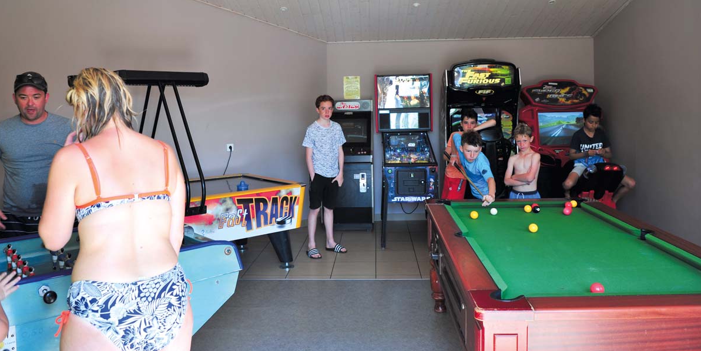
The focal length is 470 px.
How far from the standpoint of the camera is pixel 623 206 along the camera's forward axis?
4.88 meters

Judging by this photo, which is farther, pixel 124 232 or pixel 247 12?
pixel 247 12

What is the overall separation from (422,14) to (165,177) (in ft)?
13.3

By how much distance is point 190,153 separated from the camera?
14.5 feet

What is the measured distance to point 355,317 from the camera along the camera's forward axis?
2852mm

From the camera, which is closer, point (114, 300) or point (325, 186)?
point (114, 300)

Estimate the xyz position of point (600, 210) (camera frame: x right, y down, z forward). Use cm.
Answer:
(138, 19, 261)

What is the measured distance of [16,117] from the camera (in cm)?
272

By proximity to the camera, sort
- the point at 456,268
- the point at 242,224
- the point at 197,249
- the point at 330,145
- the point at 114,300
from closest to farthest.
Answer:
the point at 114,300, the point at 456,268, the point at 197,249, the point at 242,224, the point at 330,145

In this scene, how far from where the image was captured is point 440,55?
5594 mm

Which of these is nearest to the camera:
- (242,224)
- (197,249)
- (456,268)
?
(456,268)

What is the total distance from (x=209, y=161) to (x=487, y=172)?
2.60 meters

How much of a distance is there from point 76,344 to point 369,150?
3920 mm

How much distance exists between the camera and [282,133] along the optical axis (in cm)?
523

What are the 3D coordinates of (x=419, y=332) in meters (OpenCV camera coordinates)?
(0.39, 0.87, 2.63)

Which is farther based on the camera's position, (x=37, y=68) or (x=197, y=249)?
(x=37, y=68)

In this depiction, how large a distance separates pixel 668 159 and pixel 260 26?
401cm

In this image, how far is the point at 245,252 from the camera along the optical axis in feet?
14.2

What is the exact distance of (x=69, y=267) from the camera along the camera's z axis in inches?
74.9

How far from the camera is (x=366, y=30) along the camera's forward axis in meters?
5.29

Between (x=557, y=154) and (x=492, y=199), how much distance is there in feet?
7.75

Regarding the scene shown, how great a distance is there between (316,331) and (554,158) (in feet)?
10.8

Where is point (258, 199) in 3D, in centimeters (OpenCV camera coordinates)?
(-65, 17, 337)
